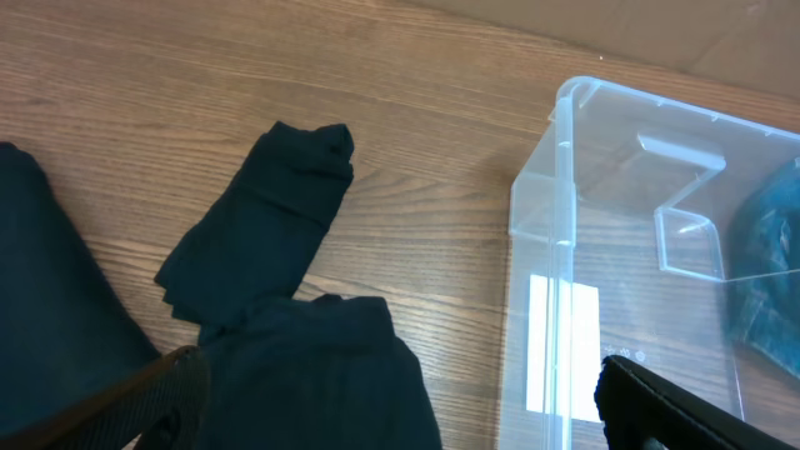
[request] Along the approach direction, how far is the black cloth at (x=76, y=345) past the fingertips?
[reply] Approx. 13.8 cm
[request] gripper to the black cloth at (x=76, y=345): go left or go right?
[reply] Left
